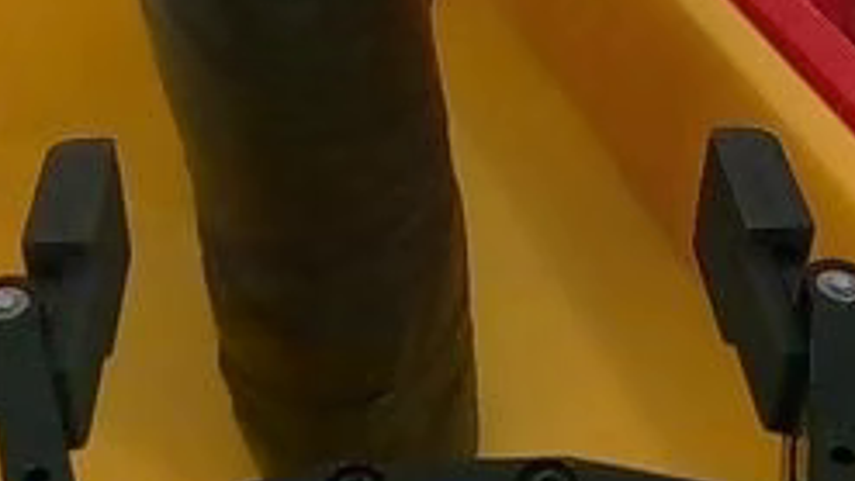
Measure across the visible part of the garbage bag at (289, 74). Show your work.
True size: about 4.5 cm
Edges: (169, 90), (433, 57)
Size in pixels = sqrt((433 - 169)^2 + (90 - 57)^2) = 266 px
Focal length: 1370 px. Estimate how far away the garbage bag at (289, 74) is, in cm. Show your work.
Distance from the camera = focal length * true size / size in pixels = 1370 * 4.5 / 266 = 23.2 cm
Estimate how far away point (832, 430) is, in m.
0.140
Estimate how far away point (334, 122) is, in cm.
22.4
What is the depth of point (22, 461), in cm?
13.7
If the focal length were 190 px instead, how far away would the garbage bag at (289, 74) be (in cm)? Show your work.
Distance from the camera = focal length * true size / size in pixels = 190 * 4.5 / 266 = 3.2 cm
